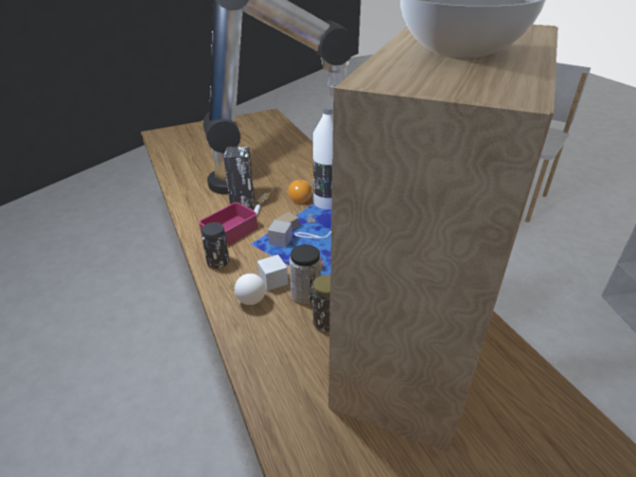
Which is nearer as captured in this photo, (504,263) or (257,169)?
(504,263)

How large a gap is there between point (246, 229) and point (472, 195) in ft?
2.926

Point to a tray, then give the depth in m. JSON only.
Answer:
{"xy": [232, 219], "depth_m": 1.418}

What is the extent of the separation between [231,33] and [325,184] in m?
0.498

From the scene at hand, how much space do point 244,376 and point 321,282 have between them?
0.251 m

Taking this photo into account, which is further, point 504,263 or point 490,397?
point 490,397

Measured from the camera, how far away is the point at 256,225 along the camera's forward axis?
1.374 meters

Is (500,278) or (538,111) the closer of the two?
(538,111)

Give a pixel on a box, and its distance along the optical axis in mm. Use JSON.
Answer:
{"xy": [239, 176], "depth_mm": 1387}

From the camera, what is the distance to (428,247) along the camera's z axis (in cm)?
60.4

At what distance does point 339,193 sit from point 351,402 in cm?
43.7

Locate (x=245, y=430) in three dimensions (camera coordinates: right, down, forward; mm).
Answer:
(-283, 746, 1808)

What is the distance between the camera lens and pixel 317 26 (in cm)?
134.3

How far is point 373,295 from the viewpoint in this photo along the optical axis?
0.688 m

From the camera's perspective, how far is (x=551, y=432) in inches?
33.83

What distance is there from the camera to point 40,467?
5.519 ft

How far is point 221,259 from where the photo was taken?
1214 millimetres

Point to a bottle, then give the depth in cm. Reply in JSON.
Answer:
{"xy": [323, 160], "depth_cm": 136.9}

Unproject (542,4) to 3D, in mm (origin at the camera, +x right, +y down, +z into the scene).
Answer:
(272, -284, 575)

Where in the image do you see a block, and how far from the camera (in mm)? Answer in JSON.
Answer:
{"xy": [273, 272], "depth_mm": 1135}

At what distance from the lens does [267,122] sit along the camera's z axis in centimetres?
203.7
